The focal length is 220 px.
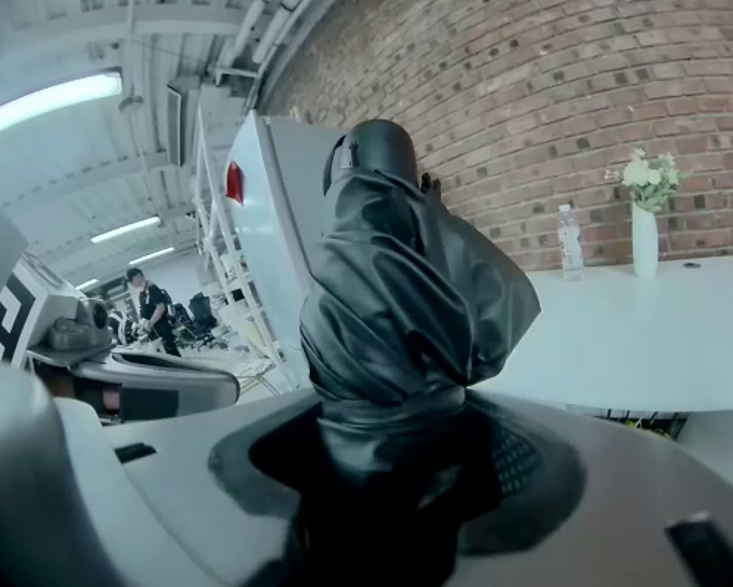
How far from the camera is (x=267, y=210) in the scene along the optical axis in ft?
2.115

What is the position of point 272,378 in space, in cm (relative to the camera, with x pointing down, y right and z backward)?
(54.3, -61.3, -137.3)

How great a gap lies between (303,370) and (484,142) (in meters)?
1.168

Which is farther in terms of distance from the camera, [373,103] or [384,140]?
[373,103]

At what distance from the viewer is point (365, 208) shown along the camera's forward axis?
0.302 ft

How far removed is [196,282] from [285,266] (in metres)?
5.144

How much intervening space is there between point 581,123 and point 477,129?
355 mm

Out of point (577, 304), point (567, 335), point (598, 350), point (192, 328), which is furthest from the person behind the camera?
point (192, 328)

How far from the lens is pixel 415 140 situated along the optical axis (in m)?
0.804

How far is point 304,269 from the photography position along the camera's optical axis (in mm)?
677

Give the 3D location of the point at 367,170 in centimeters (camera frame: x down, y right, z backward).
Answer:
(-5.9, 0.0, -9.8)

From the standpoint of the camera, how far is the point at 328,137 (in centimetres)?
73.6

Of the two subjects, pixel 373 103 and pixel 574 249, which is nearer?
pixel 574 249

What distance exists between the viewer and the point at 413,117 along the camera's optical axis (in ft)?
2.500

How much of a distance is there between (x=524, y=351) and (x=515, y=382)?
0.084 m

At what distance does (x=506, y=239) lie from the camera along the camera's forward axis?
705 mm

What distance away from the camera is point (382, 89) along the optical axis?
79.5cm

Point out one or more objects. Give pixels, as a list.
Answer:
- folded black umbrella (400,294)
